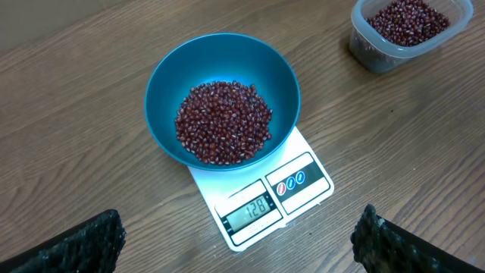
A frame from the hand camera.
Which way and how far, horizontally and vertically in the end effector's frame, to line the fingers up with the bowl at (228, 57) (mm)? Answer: Left by 19 mm / up by 24 mm
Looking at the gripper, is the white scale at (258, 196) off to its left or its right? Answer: Right
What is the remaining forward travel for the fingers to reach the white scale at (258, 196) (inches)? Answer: About 6.8 in
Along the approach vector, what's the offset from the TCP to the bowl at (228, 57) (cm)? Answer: About 26.2 cm
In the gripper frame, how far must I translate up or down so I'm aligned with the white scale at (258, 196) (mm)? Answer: Down by 129 mm
